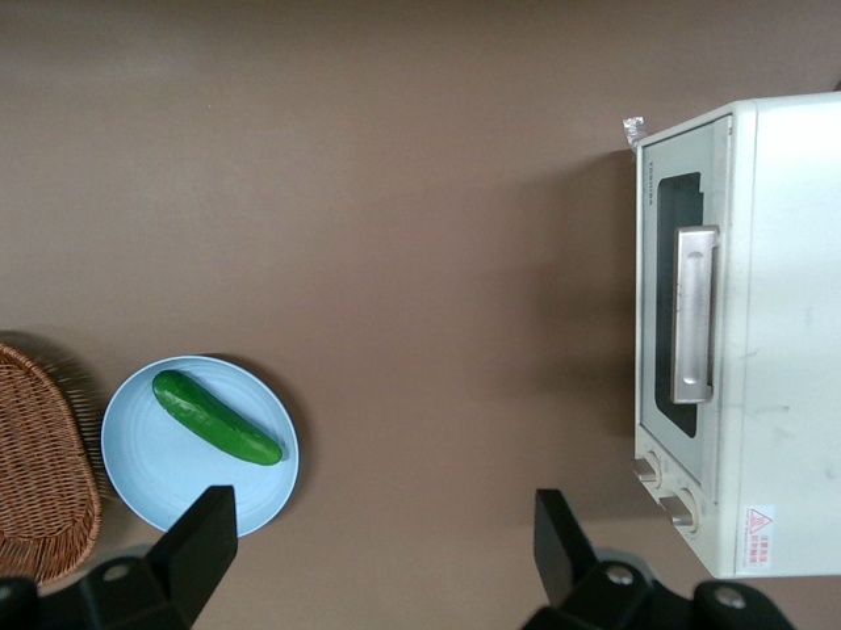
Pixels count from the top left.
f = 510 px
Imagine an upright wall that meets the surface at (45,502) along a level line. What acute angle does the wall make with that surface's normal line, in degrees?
1
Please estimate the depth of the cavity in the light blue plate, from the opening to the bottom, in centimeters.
1.8
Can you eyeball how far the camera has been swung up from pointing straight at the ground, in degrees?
10
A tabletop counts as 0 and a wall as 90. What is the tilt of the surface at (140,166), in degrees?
0
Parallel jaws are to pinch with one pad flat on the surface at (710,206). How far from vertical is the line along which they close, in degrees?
85
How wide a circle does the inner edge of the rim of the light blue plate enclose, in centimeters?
21.1
